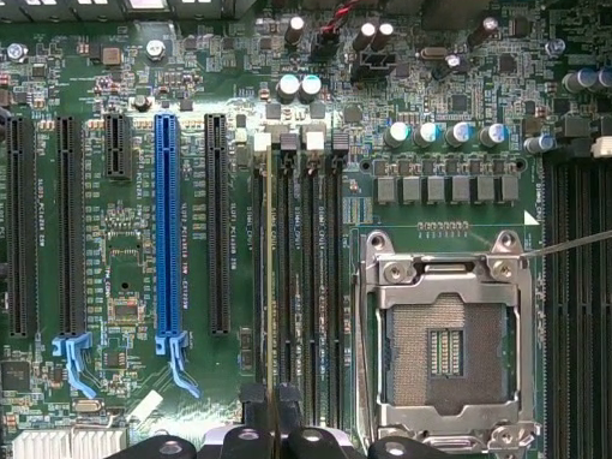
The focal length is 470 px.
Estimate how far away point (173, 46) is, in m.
0.200
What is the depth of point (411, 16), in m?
0.201
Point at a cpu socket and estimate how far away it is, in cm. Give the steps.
Pixel: (449, 315)
Endpoints: (366, 353), (533, 347)
Size in pixels = sqrt((533 - 366)^2 + (353 - 347)^2) = 167 px
Actual size ≈ 7.2 cm
Depth = focal length * actual size / size in pixels = 470 * 7.2 / 167 = 20.3 cm
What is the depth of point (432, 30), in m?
0.201
